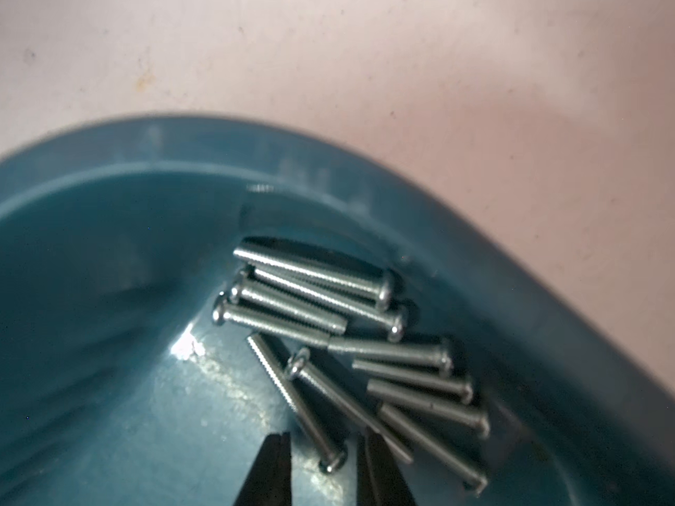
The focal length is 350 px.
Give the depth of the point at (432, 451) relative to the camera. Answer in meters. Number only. 0.101
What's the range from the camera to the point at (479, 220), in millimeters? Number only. 96
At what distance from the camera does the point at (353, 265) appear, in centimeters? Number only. 9.5
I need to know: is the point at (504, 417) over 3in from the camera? yes
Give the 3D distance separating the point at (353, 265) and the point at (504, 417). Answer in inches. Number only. 2.3
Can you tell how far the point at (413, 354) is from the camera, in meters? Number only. 0.098
